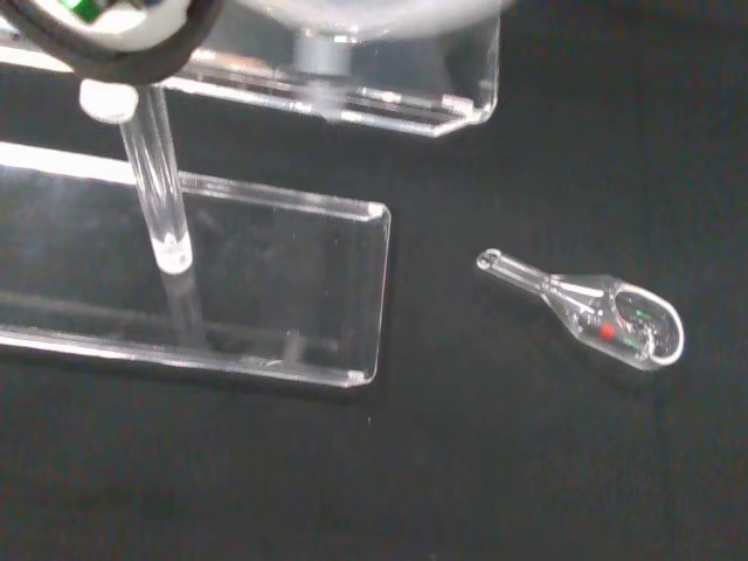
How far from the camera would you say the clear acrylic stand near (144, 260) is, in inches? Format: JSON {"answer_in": 13.4}
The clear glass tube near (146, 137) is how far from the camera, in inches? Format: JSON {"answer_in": 9.3}
